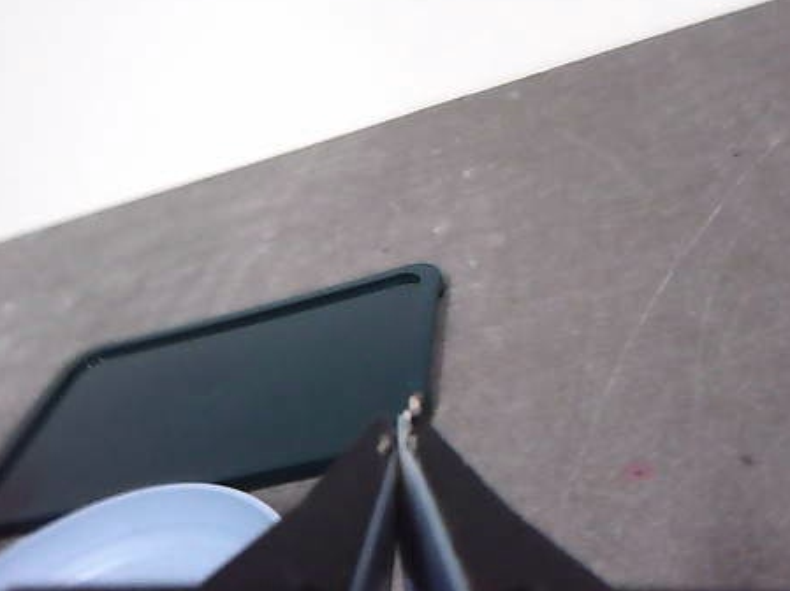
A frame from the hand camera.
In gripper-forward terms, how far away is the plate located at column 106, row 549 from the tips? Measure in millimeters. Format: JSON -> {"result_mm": 173}
